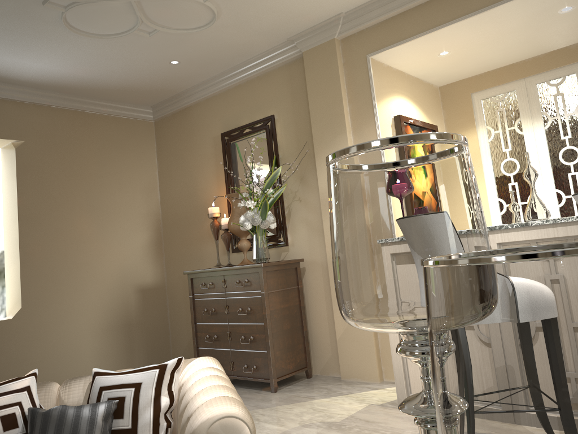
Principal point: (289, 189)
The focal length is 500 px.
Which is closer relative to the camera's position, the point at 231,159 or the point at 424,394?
the point at 424,394

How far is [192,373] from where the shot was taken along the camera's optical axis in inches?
55.2

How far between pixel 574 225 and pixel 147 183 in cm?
362

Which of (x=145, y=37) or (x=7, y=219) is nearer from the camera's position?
(x=145, y=37)

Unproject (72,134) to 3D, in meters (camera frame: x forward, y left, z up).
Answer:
(4.20, 1.82, 0.47)

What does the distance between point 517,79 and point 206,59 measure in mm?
2332

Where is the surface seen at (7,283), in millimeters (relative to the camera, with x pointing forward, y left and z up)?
(3856, 2171, -723)

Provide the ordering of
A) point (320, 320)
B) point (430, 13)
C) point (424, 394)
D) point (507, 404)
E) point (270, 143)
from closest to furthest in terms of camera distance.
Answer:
point (507, 404), point (424, 394), point (430, 13), point (320, 320), point (270, 143)

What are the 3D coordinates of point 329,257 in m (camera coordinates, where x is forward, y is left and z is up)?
(3.36, -0.27, -0.45)

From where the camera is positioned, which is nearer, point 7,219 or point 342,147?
point 342,147

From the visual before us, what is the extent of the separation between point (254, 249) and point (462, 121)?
1.95 m

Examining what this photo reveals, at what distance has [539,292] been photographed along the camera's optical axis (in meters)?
0.47

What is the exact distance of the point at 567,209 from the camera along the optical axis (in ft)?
11.4

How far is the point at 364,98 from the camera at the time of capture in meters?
3.29

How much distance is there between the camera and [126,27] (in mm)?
3165

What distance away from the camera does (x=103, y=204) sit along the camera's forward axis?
14.1 feet

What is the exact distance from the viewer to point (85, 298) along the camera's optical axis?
4.05 meters

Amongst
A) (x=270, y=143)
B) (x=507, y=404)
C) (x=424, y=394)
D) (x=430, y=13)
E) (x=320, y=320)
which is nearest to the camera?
(x=507, y=404)

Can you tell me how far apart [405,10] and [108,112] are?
2728 millimetres

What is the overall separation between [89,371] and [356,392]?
7.36 feet

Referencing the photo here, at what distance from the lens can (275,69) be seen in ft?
12.5

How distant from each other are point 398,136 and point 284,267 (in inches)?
108

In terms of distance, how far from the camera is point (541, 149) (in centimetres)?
358
